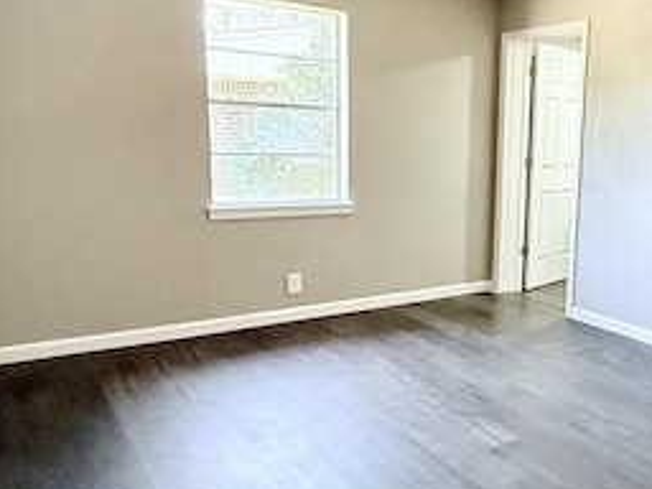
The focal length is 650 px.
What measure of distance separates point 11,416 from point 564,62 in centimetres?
435

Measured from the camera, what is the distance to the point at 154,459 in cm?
280

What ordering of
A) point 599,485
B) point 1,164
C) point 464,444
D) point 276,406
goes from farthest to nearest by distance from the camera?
point 1,164 → point 276,406 → point 464,444 → point 599,485

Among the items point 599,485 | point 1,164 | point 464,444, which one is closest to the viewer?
point 599,485

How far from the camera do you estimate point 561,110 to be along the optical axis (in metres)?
5.16

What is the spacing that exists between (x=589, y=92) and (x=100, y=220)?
3061 mm

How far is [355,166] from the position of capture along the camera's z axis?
4646 mm

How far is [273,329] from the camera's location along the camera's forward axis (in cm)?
447

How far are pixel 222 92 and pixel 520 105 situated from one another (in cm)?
225

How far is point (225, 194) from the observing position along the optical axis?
172 inches

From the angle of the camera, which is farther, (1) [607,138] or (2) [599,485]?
(1) [607,138]

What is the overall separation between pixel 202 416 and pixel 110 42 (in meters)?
2.08

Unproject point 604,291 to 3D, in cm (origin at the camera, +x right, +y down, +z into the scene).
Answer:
(191, 33, 412)

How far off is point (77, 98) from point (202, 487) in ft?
7.49

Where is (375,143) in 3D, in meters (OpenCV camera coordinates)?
(0.40, -0.71, 4.68)

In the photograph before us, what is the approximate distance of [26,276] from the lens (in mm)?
3947

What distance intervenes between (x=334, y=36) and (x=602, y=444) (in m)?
3.16

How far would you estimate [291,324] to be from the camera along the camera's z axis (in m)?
4.57

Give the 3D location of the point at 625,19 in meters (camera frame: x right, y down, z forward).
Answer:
(1.89, -1.44, 3.76)

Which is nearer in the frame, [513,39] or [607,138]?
[607,138]

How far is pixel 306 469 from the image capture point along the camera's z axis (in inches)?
103

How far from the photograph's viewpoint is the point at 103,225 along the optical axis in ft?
13.3
